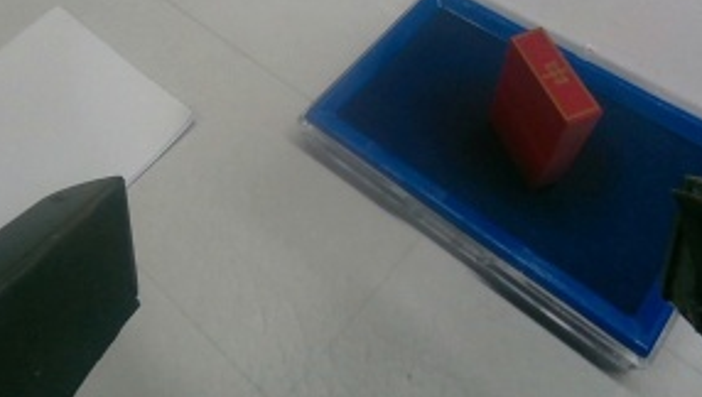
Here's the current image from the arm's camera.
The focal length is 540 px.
Prompt: Depth reading at point (688,172), in m? No need to be exact.
Response: 0.18

Prompt: farther from camera: point (526,371) or point (146,256)?
Response: point (146,256)

Prompt: Judging from the image, how far is point (325,187) from point (418,378), in m? No need to be exact.
Response: 0.07

